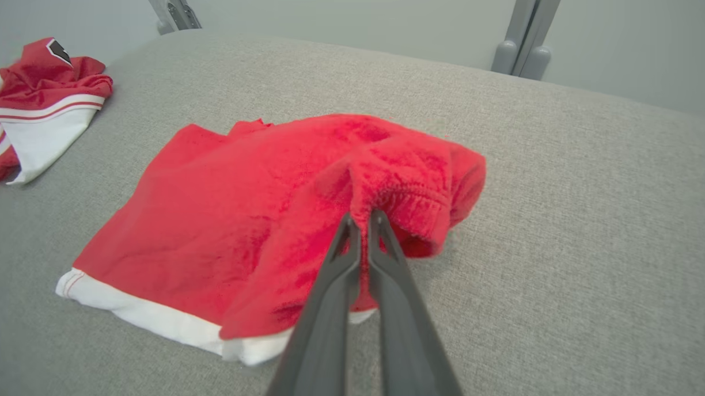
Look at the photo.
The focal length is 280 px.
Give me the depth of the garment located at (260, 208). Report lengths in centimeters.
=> 16.9 cm
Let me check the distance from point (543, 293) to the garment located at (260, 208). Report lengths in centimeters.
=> 18.3 cm
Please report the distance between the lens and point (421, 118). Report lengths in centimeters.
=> 27.9 cm
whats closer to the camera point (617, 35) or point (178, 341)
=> Point (178, 341)
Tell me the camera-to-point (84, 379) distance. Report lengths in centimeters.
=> 19.3 cm
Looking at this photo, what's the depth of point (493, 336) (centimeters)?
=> 16.8 cm
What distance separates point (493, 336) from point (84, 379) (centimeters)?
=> 27.9 cm
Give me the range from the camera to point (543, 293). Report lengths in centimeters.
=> 17.8 cm
